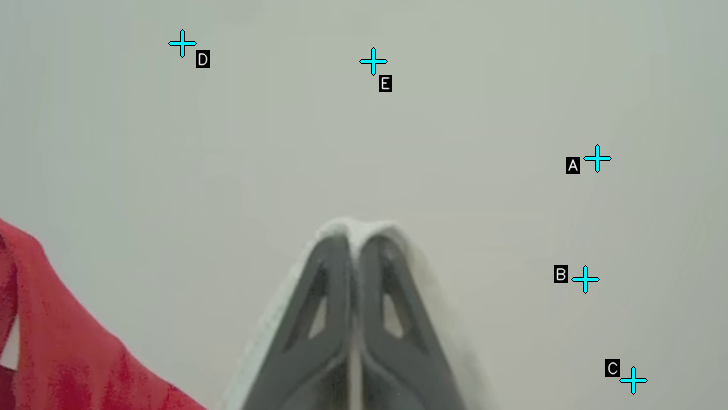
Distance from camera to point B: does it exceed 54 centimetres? No
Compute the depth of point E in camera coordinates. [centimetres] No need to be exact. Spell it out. Forty-six centimetres
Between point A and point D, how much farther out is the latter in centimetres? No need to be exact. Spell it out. Ten centimetres
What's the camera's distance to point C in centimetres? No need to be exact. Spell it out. Forty-one centimetres
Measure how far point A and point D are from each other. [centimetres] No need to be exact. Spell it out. Thirty-two centimetres
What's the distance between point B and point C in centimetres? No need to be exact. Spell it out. Seven centimetres
